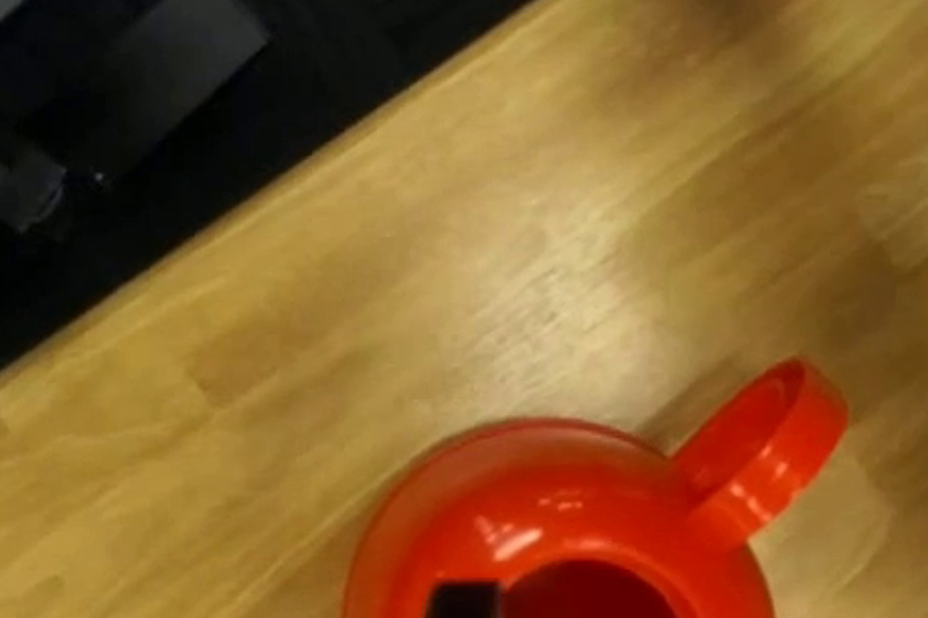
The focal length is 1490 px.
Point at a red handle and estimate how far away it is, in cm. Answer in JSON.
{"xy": [758, 450], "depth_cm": 32.9}
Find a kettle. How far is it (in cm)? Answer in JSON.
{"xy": [542, 505], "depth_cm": 33.4}
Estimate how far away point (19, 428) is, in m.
0.39
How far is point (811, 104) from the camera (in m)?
0.42
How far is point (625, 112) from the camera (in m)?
0.41
